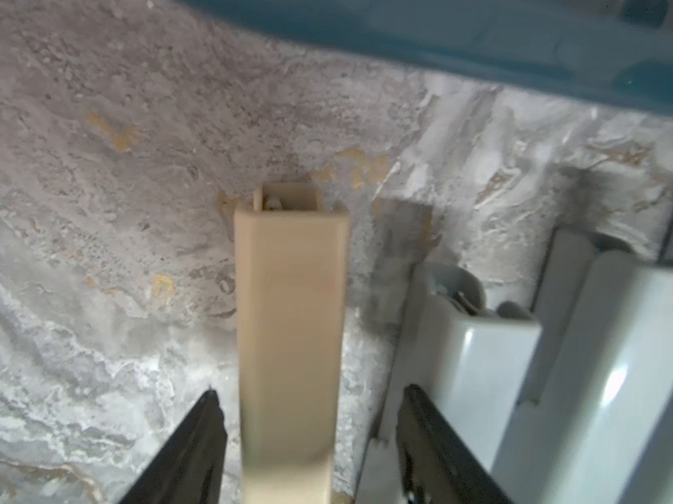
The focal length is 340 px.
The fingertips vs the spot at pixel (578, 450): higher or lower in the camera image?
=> The fingertips are higher in the camera image.
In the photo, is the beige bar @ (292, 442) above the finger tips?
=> No.
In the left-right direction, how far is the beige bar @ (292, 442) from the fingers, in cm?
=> 0.6 centimeters left, approximately.
